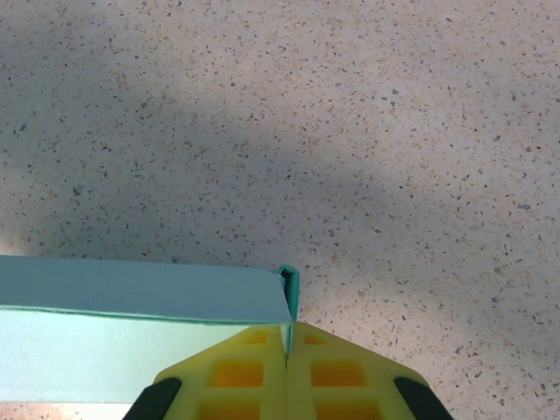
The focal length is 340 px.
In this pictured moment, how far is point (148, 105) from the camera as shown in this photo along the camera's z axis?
235 millimetres

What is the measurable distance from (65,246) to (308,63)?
201 mm

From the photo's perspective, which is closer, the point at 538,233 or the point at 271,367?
the point at 271,367

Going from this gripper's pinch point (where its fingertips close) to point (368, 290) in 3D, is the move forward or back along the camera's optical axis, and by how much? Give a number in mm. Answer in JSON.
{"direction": "forward", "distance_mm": 110}

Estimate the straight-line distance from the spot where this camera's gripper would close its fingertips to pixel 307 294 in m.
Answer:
0.114

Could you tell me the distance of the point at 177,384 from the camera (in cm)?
6.2

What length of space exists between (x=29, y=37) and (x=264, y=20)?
17.5 cm

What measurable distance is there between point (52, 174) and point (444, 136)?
0.260 m

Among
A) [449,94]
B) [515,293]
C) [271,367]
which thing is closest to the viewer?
[271,367]

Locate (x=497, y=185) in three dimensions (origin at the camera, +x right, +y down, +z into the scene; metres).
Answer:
(0.136, -0.017, 0.214)

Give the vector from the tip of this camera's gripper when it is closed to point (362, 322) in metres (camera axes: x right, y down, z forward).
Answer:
(0.046, 0.029, 0.107)

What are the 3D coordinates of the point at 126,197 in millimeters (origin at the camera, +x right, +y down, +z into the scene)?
(-101, -11, 222)

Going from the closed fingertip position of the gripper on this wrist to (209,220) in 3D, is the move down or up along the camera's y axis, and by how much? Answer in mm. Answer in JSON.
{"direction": "up", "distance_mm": 30}

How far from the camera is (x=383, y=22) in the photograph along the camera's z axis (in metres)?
0.241

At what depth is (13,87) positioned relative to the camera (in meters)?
0.242

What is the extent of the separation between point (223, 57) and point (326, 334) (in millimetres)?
217

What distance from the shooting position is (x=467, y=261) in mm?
205

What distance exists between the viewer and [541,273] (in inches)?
7.93

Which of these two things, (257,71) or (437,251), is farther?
(257,71)

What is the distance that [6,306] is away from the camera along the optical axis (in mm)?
74

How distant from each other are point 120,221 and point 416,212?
0.187 metres

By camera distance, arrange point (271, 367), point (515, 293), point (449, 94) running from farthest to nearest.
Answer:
1. point (449, 94)
2. point (515, 293)
3. point (271, 367)

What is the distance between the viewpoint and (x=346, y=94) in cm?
23.1

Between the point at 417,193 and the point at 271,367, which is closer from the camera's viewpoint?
the point at 271,367

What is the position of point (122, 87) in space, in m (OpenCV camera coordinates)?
(-0.111, -0.088, 0.239)

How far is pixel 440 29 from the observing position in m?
0.239

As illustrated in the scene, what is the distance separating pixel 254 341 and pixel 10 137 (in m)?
0.251
